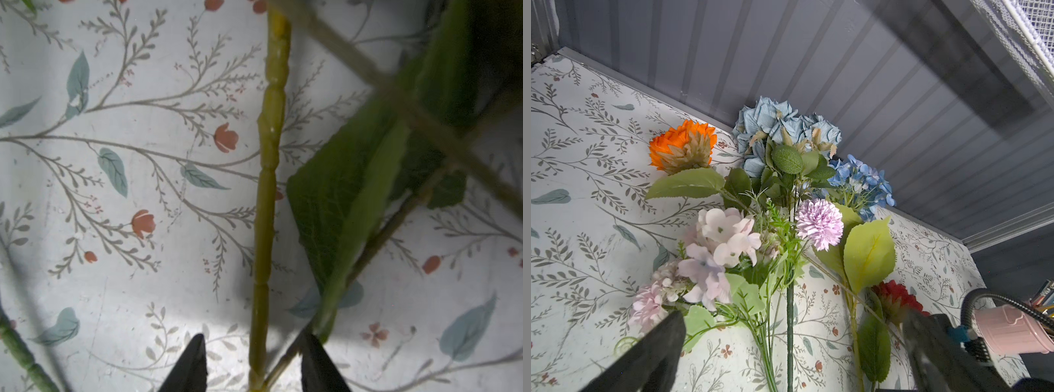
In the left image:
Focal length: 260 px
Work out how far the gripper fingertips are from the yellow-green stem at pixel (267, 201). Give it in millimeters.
54 millimeters
